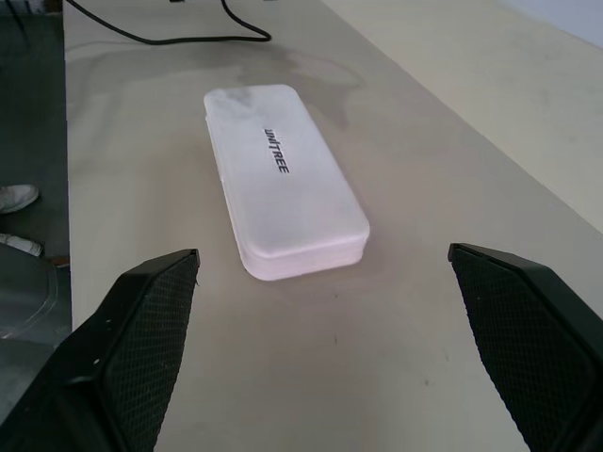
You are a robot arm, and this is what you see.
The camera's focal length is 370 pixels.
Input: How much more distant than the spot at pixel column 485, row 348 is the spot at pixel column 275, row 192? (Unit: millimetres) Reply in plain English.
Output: 161 millimetres, approximately.
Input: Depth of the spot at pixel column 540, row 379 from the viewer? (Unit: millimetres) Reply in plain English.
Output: The spot at pixel column 540, row 379 sits about 66 millimetres away.
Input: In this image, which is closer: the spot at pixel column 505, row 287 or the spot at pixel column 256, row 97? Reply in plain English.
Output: Looks like the spot at pixel column 505, row 287.
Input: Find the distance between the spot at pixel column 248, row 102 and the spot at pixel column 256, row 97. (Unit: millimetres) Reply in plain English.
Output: roughly 11 millimetres
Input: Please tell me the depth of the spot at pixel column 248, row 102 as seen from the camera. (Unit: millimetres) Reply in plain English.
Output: Somewhere near 312 millimetres.
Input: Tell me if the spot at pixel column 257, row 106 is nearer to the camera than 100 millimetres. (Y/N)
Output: N
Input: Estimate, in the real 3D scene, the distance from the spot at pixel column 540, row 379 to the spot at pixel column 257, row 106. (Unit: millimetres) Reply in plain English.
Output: ~286 millimetres
